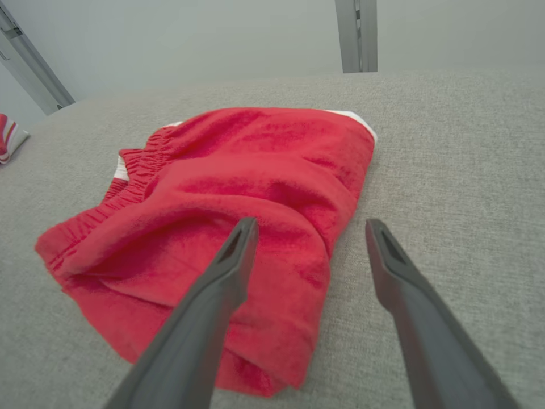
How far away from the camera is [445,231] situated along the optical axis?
13.4 cm

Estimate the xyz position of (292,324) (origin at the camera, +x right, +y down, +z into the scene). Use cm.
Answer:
(0.8, 4.6, 10.6)

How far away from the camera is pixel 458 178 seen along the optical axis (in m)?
0.153

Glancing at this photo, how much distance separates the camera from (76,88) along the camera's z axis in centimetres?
97.6

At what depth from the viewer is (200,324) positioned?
2.71 inches

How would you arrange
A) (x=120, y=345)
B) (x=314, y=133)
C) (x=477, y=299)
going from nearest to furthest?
(x=477, y=299) < (x=120, y=345) < (x=314, y=133)

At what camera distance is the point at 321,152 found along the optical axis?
149 millimetres

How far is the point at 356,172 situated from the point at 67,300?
0.189 m

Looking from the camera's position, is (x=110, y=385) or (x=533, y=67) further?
(x=533, y=67)

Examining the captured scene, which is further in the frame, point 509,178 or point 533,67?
point 533,67

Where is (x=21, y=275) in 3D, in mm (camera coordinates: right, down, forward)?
(-177, 51, 210)

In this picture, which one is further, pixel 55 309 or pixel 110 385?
pixel 55 309

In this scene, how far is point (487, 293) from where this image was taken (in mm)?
110

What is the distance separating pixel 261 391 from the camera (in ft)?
0.355

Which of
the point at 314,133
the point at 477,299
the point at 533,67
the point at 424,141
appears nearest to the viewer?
the point at 477,299

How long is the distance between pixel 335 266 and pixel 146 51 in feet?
2.731

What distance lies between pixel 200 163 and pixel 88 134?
0.294 m

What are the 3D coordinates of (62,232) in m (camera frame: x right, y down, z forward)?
(-0.113, 0.015, 0.161)

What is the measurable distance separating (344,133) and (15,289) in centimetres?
24.3

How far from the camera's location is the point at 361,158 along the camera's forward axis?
0.161 m

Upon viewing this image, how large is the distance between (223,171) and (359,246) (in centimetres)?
7.8

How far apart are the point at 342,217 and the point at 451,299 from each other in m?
0.059

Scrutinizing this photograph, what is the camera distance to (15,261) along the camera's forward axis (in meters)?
0.223
